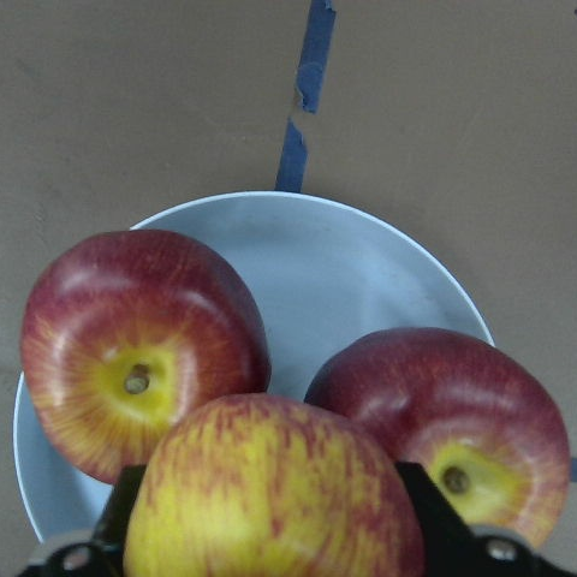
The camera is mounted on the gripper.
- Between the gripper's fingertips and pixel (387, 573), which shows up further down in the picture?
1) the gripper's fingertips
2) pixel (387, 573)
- 2
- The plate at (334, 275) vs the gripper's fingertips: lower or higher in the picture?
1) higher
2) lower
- 1
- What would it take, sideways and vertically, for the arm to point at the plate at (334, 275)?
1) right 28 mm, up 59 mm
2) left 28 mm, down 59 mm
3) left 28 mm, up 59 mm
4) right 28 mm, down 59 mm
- 1
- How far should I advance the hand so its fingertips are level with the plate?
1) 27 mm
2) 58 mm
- 2
